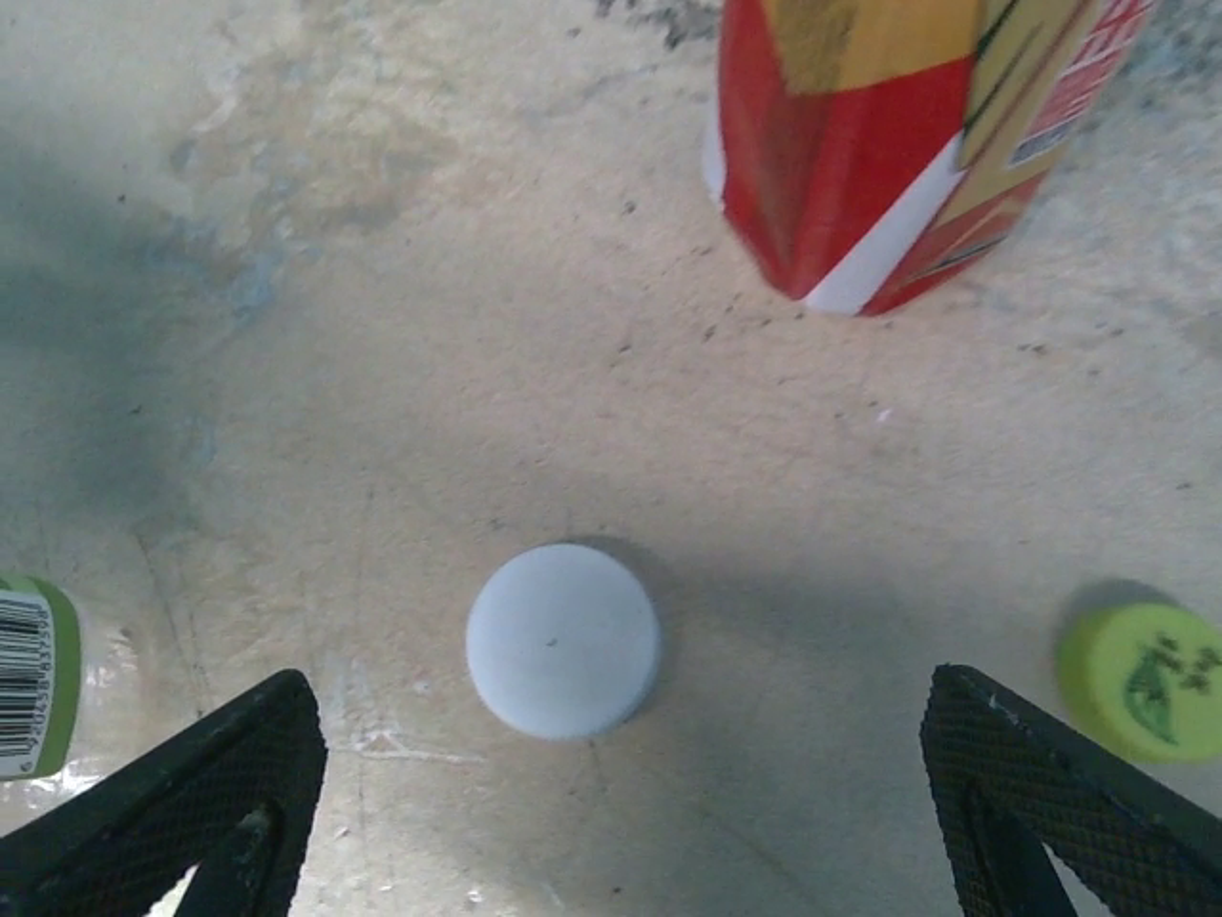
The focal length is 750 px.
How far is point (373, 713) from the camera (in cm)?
15.9
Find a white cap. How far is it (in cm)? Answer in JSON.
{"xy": [564, 640], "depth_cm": 15.3}
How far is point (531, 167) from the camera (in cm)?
20.4
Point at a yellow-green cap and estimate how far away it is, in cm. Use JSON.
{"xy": [1140, 682], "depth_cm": 14.3}
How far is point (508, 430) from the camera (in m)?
0.178
